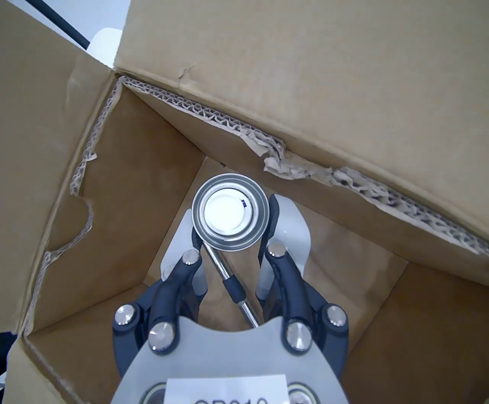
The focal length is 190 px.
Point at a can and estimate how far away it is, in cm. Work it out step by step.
Location: (230, 208)
Edges: (191, 212), (269, 212)
Size in the image = 269 - 191 = 78 px
Real size ≈ 4.2 cm
Depth = focal length × real size / size in the image = 190 × 4.2 / 78 = 10.2 cm
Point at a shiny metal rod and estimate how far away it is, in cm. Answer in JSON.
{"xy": [221, 264], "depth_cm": 23.7}
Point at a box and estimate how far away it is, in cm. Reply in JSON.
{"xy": [359, 107], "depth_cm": 7.5}
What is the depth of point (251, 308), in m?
0.232
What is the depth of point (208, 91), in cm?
9.7
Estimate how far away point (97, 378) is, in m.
0.146
